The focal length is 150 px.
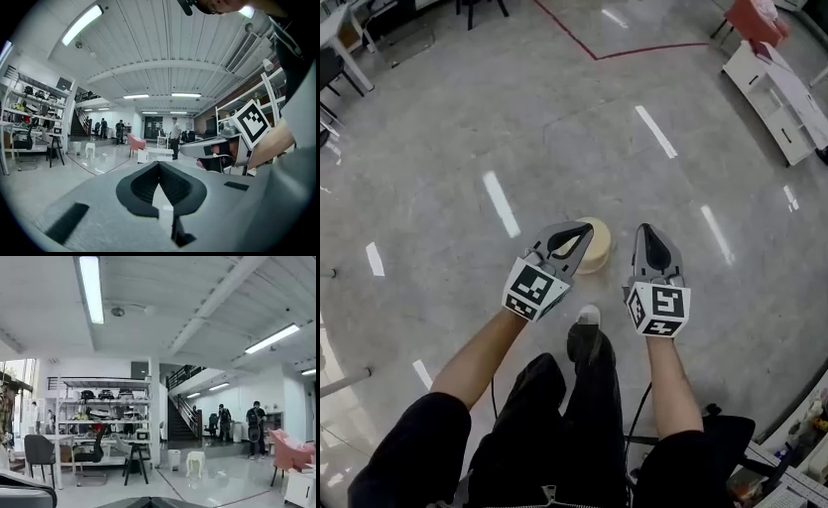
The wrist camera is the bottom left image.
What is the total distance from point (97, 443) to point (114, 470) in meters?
0.975

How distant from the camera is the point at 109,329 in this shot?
3.195 metres

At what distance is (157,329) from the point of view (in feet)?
10.808

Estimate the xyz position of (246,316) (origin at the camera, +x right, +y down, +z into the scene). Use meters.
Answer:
(1.612, -1.295, 2.656)

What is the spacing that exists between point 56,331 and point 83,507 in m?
3.295

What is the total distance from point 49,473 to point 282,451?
4017 millimetres

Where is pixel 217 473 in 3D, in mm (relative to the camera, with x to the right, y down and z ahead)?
(1166, 1671, 2422)

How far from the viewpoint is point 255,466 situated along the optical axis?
8.918ft

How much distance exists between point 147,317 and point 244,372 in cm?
350.8

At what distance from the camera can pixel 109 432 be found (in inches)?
119.57

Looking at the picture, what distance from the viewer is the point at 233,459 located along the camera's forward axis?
3.470 meters

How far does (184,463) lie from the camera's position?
3153mm

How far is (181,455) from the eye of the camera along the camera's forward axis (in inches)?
138.63

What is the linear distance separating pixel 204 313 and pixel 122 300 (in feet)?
4.339

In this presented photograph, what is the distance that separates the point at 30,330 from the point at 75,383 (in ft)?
4.970

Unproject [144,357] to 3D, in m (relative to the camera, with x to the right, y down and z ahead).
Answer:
(-0.325, -0.625, 3.922)

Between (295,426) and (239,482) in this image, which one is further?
(295,426)

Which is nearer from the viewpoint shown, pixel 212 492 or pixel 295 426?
pixel 212 492

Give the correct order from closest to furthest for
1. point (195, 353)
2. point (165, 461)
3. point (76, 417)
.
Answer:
point (76, 417)
point (165, 461)
point (195, 353)

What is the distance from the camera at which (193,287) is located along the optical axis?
221.4 cm

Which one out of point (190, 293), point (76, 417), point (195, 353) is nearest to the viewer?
point (190, 293)

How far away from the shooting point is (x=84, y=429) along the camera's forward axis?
9.957 ft

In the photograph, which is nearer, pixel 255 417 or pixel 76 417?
pixel 76 417
